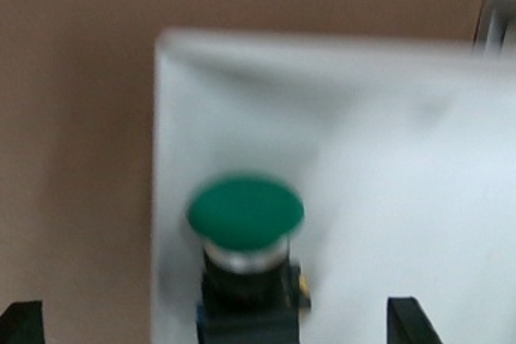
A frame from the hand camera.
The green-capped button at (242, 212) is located 5.1 centimeters from the end effector's fingertips.
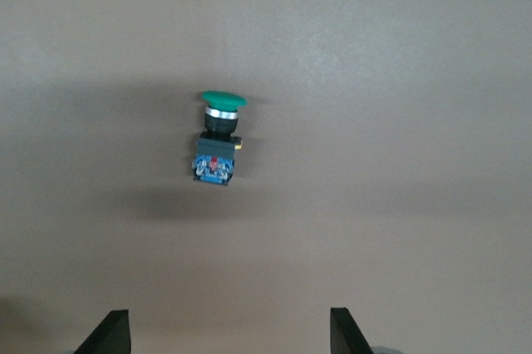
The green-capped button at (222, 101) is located 17.4 centimeters from the end effector's fingertips.
